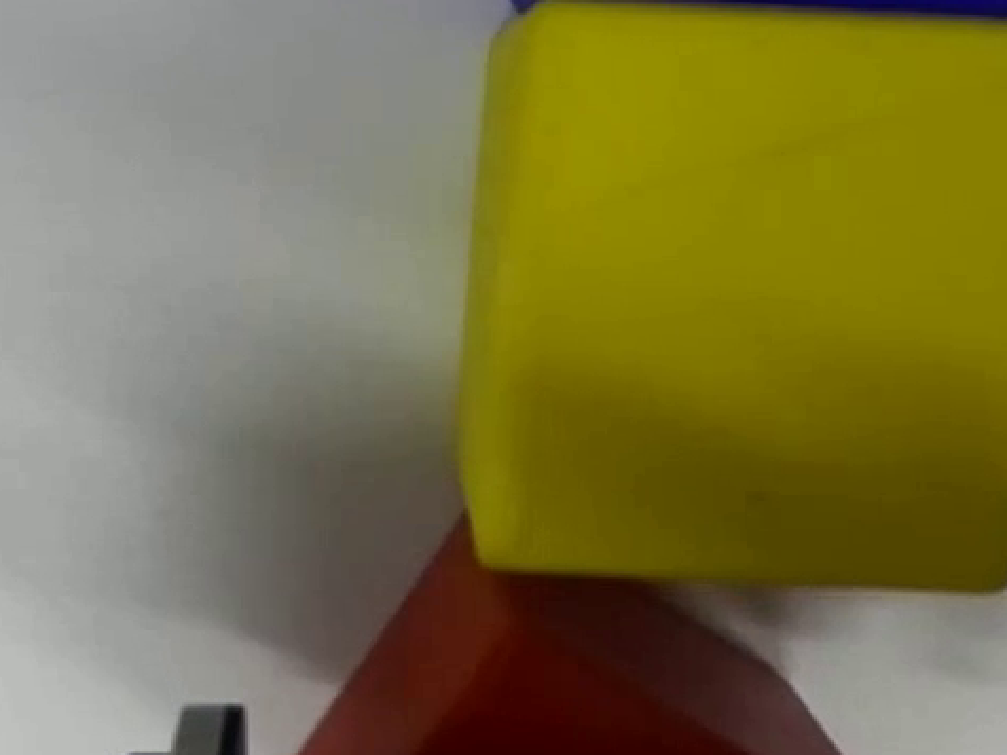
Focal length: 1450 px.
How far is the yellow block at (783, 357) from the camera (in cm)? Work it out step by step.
Real span ≈ 4.9 cm
Edges: (771, 582), (802, 12)
Span in pixels = √((802 − 771)² + (582 − 12)²) = 571 px
Depth = focal length × real span ÷ span in pixels = 1450 × 4.9 ÷ 571 = 12.4 cm
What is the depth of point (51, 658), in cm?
19.0
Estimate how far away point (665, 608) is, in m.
0.18
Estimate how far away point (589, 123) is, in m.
0.12
